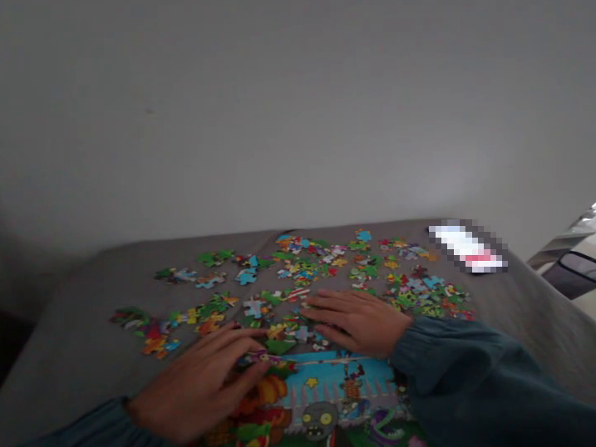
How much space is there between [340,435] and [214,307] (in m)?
0.23

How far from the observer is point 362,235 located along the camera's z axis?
19.05 inches

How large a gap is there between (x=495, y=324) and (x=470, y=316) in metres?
0.04

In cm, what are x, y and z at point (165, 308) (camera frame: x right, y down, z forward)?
(-16.0, 14.1, 35.2)

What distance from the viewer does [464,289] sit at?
36.3 cm

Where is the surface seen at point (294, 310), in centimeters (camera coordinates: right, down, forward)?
(-0.4, 15.4, 34.3)

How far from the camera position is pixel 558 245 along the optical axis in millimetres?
1043

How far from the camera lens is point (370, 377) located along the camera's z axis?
25.7 cm

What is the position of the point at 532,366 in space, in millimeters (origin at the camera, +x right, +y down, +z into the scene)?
(255, 207, 222)

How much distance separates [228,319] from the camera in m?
0.33

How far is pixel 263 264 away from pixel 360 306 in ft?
0.60

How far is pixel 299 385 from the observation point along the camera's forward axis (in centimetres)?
25.5

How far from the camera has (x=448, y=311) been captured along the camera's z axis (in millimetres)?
329

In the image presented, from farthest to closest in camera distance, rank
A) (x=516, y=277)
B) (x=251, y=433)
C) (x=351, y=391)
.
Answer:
1. (x=516, y=277)
2. (x=351, y=391)
3. (x=251, y=433)

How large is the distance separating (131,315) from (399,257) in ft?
1.26

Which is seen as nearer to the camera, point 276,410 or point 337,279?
point 276,410

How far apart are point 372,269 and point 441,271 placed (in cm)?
11.9

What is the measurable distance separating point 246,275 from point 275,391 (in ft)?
0.65

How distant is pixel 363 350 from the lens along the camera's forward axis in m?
0.26

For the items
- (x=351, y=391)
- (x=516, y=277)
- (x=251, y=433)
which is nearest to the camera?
(x=251, y=433)

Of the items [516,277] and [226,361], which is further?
[516,277]

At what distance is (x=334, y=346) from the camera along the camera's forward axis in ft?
0.96

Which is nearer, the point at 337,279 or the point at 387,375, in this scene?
the point at 387,375
